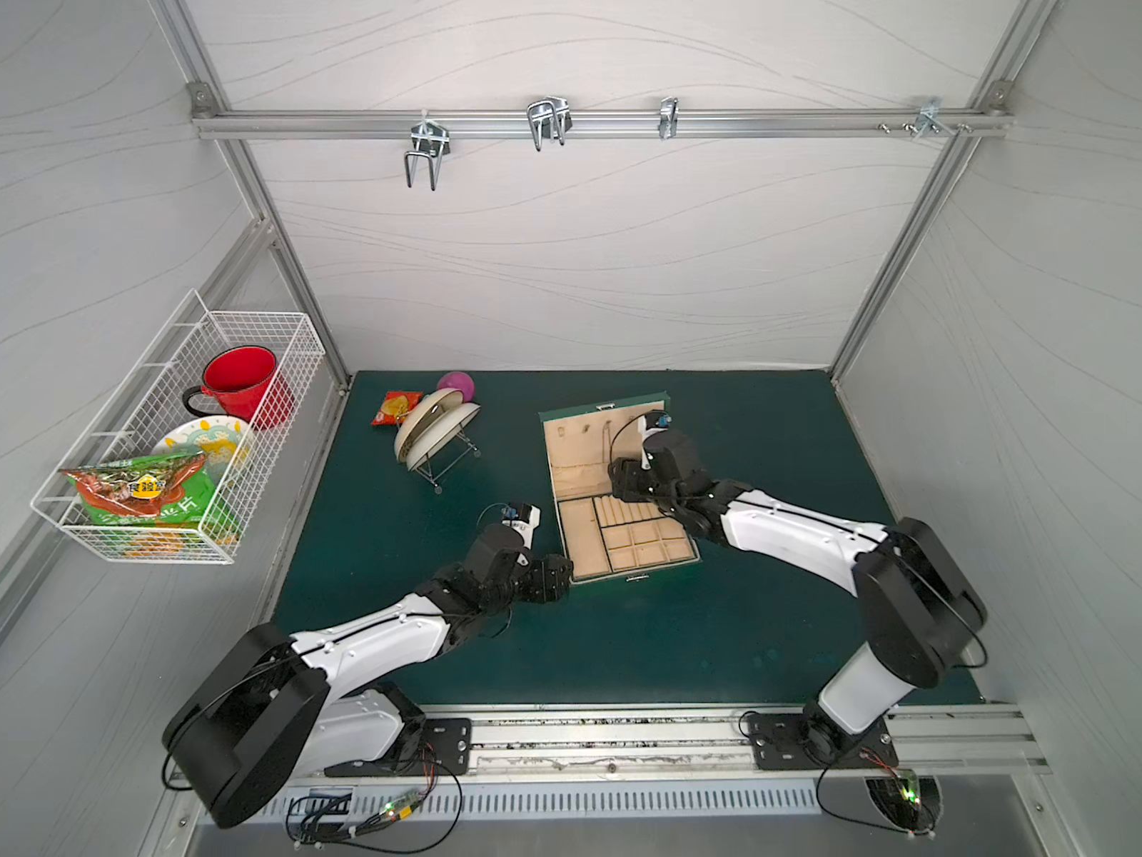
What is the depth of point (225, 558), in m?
0.595
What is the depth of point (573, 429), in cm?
91.8
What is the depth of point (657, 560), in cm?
89.1
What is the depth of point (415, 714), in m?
0.658
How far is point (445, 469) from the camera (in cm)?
103.2
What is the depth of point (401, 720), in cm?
63.5
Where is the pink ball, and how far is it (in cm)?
(460, 381), 114.5 cm
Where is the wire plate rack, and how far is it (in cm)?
(462, 444), 107.8 cm
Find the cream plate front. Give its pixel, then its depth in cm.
(459, 420), 91.7 cm
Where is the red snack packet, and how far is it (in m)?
(395, 406), 1.148 m
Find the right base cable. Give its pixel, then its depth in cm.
(746, 732), 76.8 cm
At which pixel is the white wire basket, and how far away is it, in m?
(244, 378), 0.673 m
